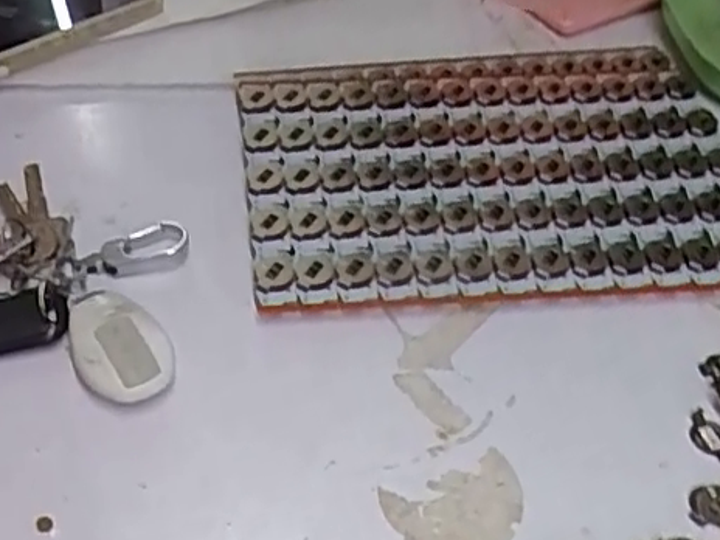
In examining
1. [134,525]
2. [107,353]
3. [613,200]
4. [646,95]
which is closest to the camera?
[134,525]

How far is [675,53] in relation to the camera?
0.519 meters

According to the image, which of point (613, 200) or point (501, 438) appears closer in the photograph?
point (501, 438)

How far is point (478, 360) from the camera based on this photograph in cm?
37.4

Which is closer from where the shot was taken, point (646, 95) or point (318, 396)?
point (318, 396)

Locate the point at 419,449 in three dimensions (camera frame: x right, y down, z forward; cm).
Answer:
(2.3, 7.0, 34.5)

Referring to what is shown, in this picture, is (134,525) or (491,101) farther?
(491,101)

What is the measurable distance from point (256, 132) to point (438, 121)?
94 mm

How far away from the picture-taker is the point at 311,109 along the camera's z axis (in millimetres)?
453

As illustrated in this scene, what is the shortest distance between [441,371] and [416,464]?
0.150 feet

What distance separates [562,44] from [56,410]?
1.199ft

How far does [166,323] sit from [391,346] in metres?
0.096

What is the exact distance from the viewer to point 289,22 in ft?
1.707

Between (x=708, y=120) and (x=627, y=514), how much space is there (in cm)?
23.5

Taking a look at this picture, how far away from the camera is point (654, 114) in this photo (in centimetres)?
47.5

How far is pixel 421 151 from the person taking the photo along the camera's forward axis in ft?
1.448

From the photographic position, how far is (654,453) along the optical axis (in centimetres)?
35.5

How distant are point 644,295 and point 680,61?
0.576ft

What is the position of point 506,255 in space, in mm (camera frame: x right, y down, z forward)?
(67, -7, 406)

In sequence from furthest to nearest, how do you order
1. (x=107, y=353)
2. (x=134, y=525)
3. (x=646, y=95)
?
(x=646, y=95) → (x=107, y=353) → (x=134, y=525)

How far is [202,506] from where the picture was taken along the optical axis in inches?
12.68

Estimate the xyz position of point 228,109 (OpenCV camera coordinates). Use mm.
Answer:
(-76, -92, 501)

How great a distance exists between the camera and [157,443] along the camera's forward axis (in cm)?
33.3
